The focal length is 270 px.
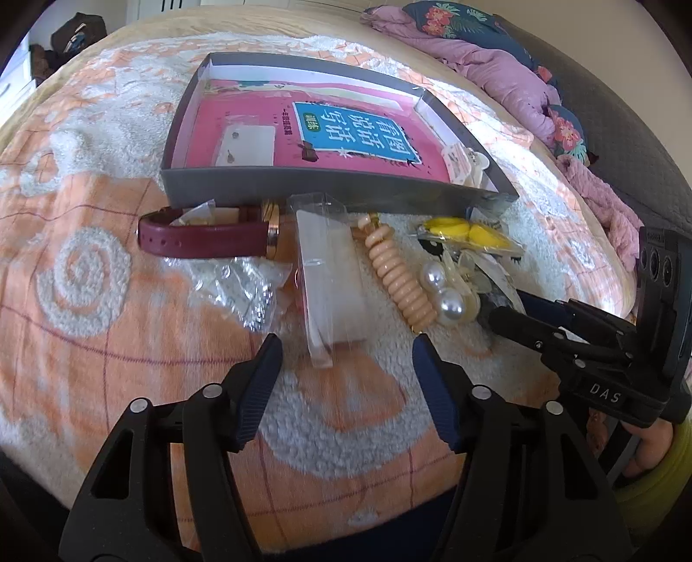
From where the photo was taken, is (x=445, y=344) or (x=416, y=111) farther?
(x=416, y=111)

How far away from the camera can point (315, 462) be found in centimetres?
10.0

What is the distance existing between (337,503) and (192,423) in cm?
9.1

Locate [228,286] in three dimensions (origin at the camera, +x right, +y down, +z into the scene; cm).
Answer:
(-5.2, 0.5, 11.1)

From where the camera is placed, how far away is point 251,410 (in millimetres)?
74

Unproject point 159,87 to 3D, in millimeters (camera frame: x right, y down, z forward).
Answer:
(-213, -215, 189)

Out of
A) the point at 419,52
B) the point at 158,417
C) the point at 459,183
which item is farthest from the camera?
the point at 419,52

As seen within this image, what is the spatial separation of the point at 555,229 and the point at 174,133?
0.463m

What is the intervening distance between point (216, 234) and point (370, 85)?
318 millimetres

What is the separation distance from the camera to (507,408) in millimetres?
62

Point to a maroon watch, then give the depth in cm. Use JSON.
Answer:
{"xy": [208, 236], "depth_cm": 9.8}

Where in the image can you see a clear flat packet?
[331, 281]

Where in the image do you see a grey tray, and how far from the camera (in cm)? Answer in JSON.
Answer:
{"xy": [337, 190], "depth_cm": 15.5}

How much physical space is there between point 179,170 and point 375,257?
117 millimetres

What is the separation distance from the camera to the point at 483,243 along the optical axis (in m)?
0.164

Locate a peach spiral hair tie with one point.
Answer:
(400, 279)

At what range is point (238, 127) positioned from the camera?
17.1cm

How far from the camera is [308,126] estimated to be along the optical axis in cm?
20.9

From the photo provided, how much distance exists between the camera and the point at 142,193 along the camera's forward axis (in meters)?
0.130

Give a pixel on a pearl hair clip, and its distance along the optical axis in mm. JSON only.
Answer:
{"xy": [450, 294], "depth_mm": 147}

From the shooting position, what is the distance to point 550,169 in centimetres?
53.4

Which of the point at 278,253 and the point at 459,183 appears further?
the point at 459,183
